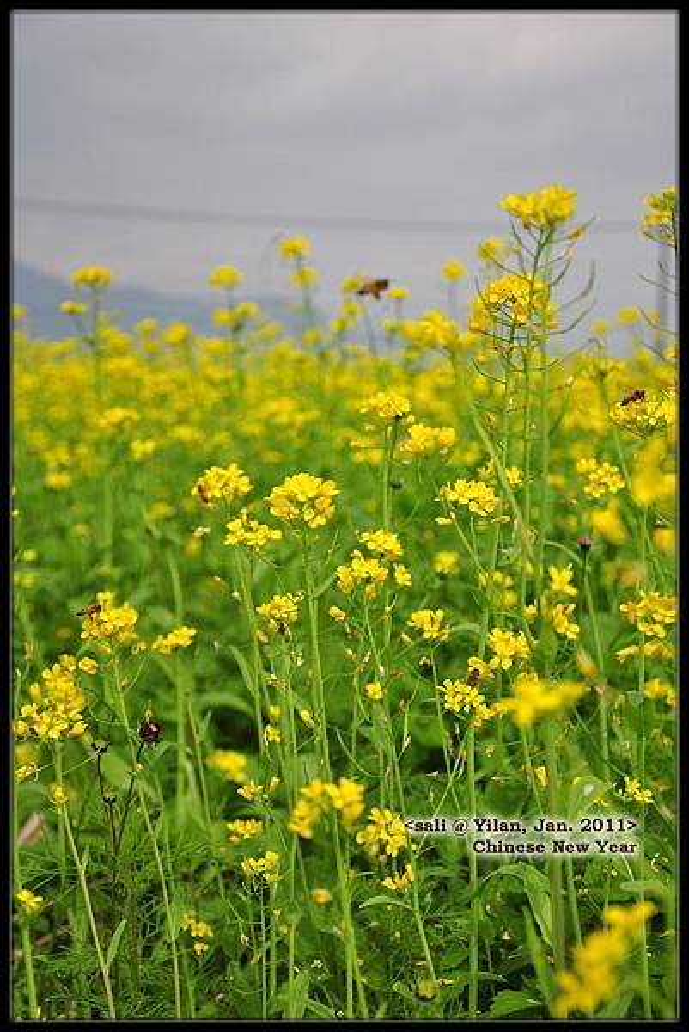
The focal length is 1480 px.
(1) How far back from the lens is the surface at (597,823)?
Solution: 1.376 meters
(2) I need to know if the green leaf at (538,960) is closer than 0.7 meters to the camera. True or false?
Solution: false
